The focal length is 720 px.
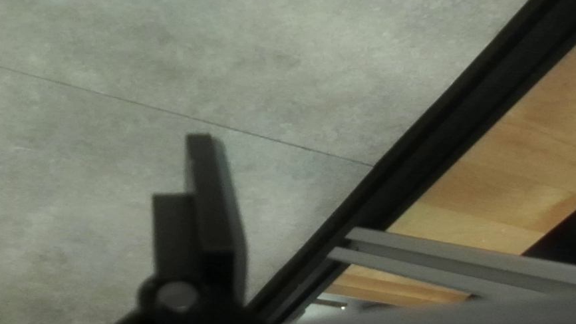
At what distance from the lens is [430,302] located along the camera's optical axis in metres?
0.50

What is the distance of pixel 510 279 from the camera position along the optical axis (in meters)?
0.32

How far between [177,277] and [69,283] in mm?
313

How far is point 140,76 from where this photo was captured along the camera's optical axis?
1.002 feet

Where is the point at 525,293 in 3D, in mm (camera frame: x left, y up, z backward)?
(-92, -52, -305)

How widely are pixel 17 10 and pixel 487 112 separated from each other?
0.707ft

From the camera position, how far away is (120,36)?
0.942 feet

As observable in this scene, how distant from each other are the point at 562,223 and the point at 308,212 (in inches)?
6.91

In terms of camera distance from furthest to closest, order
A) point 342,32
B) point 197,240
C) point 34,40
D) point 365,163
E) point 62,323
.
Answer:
point 62,323
point 365,163
point 342,32
point 34,40
point 197,240

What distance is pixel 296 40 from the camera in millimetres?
313

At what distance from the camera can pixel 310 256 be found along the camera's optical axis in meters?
0.42

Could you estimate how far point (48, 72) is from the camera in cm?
29.1

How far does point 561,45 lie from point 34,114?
0.23 m

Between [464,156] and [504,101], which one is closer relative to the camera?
[504,101]

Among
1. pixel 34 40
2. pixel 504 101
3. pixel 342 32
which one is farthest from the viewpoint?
pixel 504 101

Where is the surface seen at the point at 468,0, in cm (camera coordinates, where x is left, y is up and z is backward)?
(-7.5, 6.9, -32.0)

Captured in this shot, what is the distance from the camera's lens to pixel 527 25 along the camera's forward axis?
0.33 meters

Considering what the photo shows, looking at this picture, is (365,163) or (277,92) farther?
(365,163)

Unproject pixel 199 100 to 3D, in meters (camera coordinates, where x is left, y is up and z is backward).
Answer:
(0.040, 0.028, -0.324)

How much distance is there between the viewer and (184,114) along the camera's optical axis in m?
0.33

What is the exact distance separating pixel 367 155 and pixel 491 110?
2.48 inches

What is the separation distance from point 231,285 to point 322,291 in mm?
330

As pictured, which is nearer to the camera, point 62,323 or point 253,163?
point 253,163
